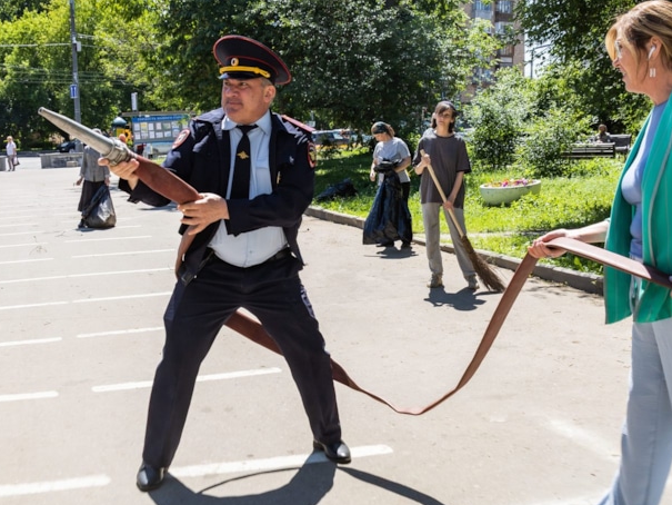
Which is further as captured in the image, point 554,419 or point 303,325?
point 554,419

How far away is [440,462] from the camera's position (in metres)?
4.15

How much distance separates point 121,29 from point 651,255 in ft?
201

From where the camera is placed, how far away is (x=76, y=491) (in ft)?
12.9

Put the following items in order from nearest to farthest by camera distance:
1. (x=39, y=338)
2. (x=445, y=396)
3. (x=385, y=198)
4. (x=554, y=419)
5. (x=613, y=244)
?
(x=613, y=244), (x=445, y=396), (x=554, y=419), (x=39, y=338), (x=385, y=198)

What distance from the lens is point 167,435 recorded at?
3814mm

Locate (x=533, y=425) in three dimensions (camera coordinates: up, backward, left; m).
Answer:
(-0.97, -4.62, -1.11)

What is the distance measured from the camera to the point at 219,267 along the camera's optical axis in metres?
3.74

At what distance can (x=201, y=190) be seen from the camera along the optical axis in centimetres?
365

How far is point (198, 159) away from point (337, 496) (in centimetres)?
164

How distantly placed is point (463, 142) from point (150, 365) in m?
4.28

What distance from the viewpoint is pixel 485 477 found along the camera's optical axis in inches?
155

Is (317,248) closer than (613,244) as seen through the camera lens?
No

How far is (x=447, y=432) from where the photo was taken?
4.57 metres

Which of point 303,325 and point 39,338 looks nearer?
point 303,325

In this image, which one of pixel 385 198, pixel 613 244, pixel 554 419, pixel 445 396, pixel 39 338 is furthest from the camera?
pixel 385 198

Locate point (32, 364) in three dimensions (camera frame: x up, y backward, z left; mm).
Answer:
(-838, -6301, 2272)

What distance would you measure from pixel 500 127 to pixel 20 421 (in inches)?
849

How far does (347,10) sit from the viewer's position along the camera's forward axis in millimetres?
21871

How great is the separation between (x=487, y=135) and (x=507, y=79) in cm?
434

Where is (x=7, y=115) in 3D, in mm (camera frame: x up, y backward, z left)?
(11730, -72271, 28109)

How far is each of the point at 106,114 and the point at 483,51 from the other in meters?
49.7

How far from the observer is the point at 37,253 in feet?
41.2
